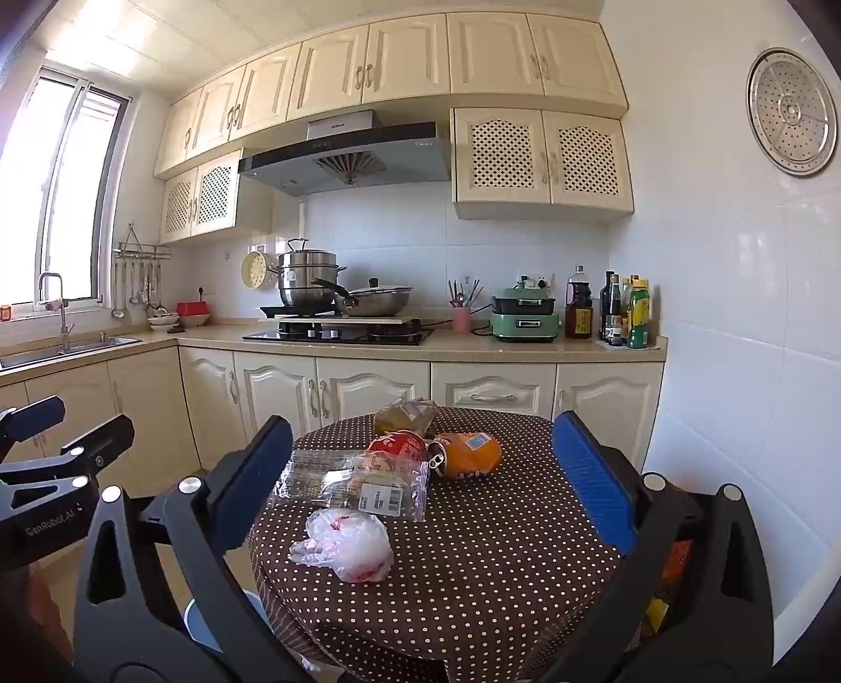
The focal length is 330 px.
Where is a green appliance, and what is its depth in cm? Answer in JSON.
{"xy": [524, 314], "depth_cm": 107.8}
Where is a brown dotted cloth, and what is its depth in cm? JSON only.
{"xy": [492, 582], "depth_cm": 23.5}
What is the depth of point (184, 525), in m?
0.048
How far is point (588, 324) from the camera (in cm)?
117.6
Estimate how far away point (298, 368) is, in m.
1.127
